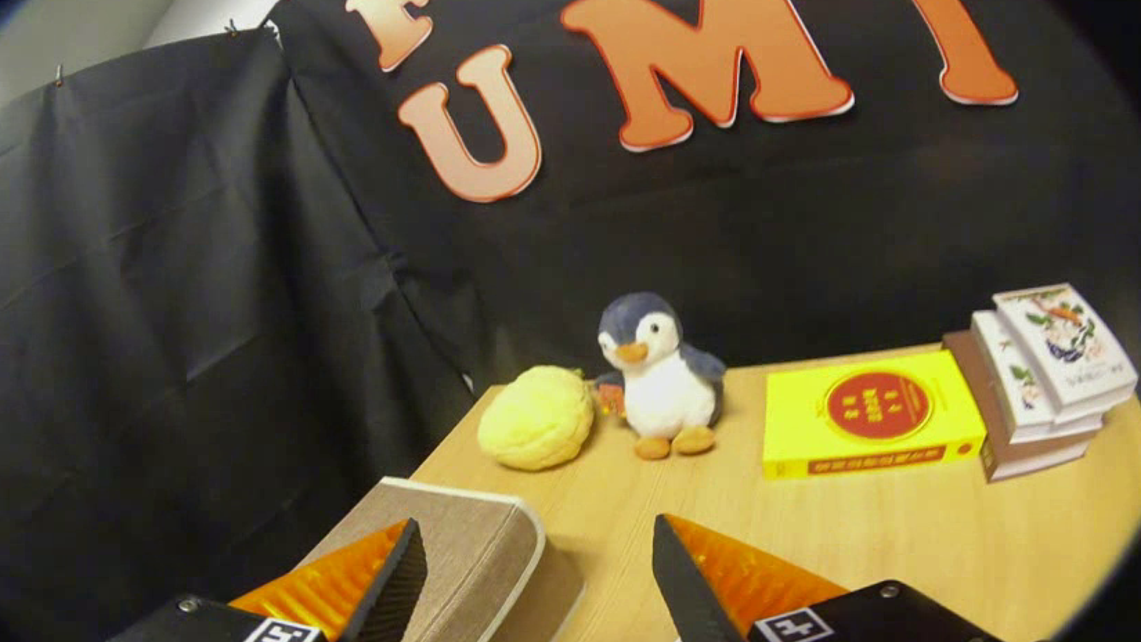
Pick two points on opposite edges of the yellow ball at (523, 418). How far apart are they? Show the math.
Physical span: about 15.4 cm
Edge pixels: (481, 418), (595, 418)
Apparent span = 595 - 481 = 114 px
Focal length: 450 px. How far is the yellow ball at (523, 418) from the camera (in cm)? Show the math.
Depth = focal length * physical span / apparent span = 450 * 15.4 / 114 = 60.8 cm
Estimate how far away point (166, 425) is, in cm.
69.6
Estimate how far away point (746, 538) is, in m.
0.38
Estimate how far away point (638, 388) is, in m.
0.55
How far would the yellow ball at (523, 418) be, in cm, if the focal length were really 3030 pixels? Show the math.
Depth = focal length * physical span / apparent span = 3030 * 15.4 / 114 = 409.3 cm
